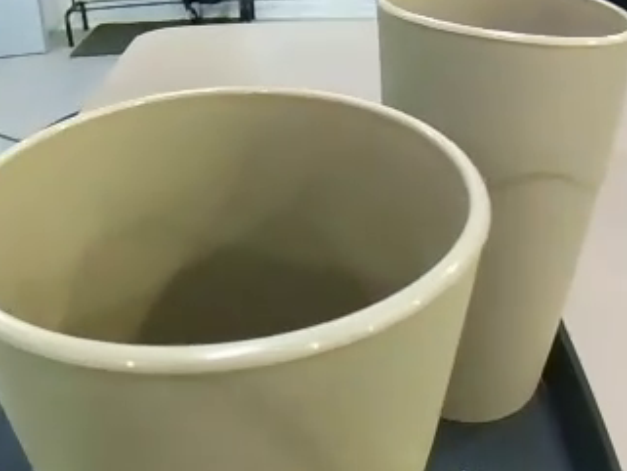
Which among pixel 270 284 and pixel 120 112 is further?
pixel 270 284

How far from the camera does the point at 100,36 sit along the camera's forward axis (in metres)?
3.790

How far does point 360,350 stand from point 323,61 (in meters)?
0.603

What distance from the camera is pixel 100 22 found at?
3912 millimetres

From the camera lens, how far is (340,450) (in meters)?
0.089

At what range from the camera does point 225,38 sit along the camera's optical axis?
739mm

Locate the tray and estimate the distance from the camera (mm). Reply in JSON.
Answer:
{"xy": [594, 454], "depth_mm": 243}

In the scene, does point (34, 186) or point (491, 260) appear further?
point (491, 260)

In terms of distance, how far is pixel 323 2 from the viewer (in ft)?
12.888

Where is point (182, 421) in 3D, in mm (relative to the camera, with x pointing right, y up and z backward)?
(-15, -21, -78)

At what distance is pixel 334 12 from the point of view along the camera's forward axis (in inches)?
156.22

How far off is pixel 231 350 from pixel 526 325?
0.189 metres

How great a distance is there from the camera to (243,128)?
0.476 ft

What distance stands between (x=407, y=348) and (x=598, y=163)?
0.502 ft

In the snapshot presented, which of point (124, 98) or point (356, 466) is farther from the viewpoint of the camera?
point (124, 98)

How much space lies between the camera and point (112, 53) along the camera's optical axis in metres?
3.539

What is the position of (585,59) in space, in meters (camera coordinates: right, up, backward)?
(0.075, 0.049, -0.181)

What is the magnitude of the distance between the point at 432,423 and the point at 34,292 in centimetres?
7.8
